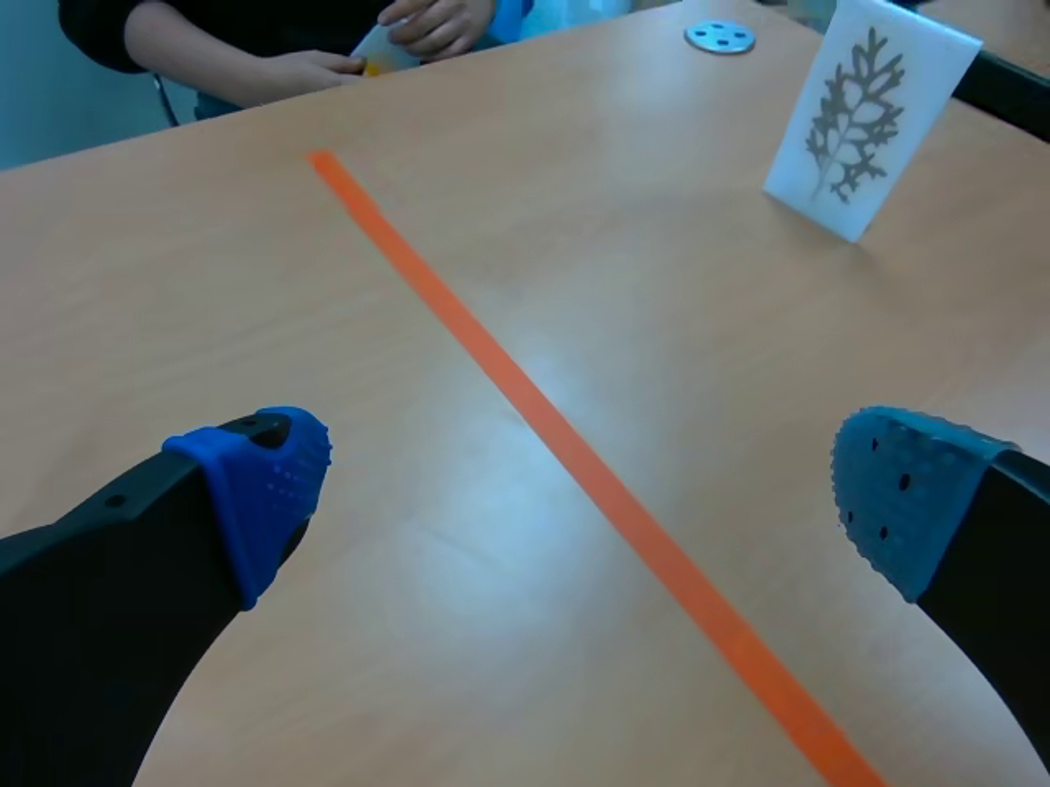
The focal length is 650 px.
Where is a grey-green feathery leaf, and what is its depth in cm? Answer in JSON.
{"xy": [853, 118], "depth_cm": 45.0}
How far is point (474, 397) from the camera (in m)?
0.379
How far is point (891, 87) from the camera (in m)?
0.421
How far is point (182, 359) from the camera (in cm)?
38.6
